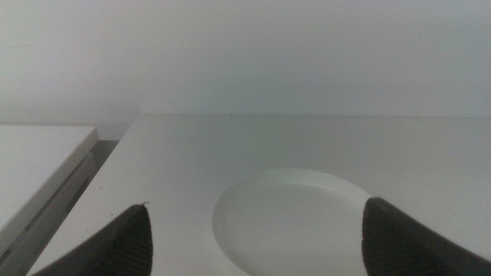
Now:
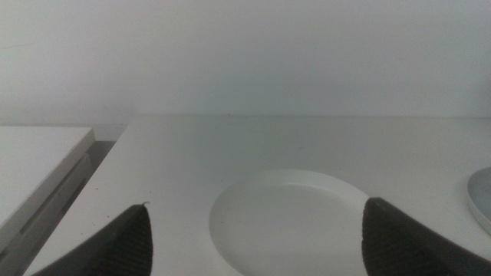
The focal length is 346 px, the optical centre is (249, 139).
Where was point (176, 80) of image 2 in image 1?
[179, 80]
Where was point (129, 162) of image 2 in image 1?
[132, 161]
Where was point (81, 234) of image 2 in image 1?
[86, 232]
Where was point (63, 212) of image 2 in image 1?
[67, 211]
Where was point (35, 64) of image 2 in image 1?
[40, 63]
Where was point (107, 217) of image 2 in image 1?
[111, 215]
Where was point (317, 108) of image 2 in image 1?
[320, 108]
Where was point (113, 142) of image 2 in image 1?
[116, 141]
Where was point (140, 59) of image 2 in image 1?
[144, 59]
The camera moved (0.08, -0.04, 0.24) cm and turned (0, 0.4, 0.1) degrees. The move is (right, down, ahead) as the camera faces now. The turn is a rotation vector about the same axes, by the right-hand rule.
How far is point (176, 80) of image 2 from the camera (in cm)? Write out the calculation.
Same point in image 1: (179, 80)
Lens distortion: small
Corrected for the turn = (179, 80) rotated by (0, -0.4, -0.1) degrees = (176, 80)
Disparity in x = 176 − 176 = 0 px, too small to triangulate
Depth ≈ 62.0 cm
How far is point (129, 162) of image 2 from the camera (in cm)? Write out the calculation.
Same point in image 1: (132, 161)
Lens distortion: small
Corrected for the turn = (132, 161) rotated by (0, -0.4, -0.1) degrees = (129, 161)
Disparity in y = 161 − 162 = -1 px, too small to triangulate
Depth ≈ 49.4 cm
